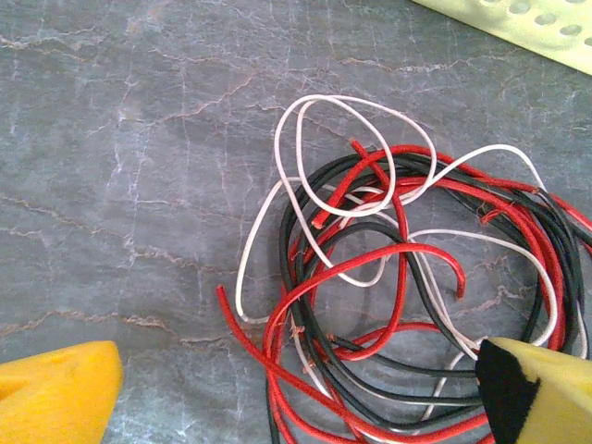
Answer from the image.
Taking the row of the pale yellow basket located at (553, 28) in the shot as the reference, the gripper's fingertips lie below it.
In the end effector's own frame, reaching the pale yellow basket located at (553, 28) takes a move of 12.4 cm right, 8.1 cm up and 13.2 cm forward.
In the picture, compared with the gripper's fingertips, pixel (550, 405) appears lower.
